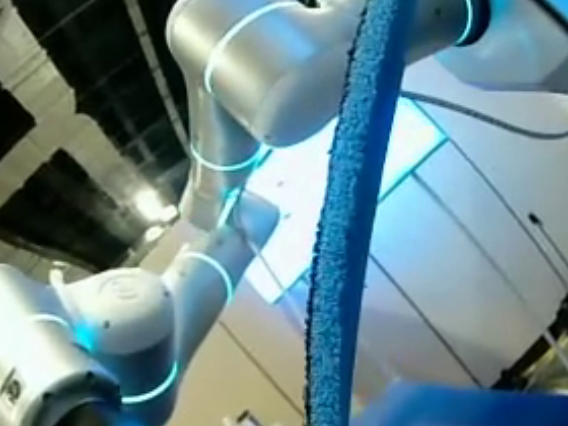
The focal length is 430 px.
Estimate how far from the lens the point at (205, 353) is. Say it as you would aloud.
Two hundred fourteen centimetres

Which has more distance from the camera: the point at (435, 116) or the point at (558, 1)?
The point at (435, 116)

Could you check which is nearer to the camera, the point at (96, 5) or the point at (485, 341)?
The point at (485, 341)

Along the viewing direction, how far away is the point at (532, 63)? Say it as you would aloud.
Forty-one centimetres

What's the z-distance of the point at (287, 13) from the camera? Say it as you would aloud.
Thirty-six centimetres

